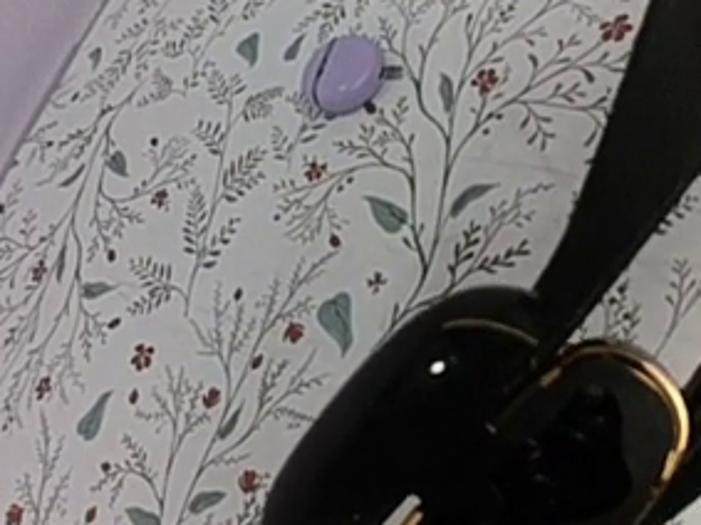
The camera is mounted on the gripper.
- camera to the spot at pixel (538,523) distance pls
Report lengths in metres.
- ~0.103 m
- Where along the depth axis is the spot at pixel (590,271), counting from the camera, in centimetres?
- ~10.8 cm
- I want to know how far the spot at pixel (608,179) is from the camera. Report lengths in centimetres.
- ~10.6 cm
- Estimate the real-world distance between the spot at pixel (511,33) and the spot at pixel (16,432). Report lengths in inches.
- ~14.9 in
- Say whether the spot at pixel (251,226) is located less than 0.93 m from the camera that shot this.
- yes
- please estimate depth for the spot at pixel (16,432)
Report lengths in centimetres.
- ~49.1 cm
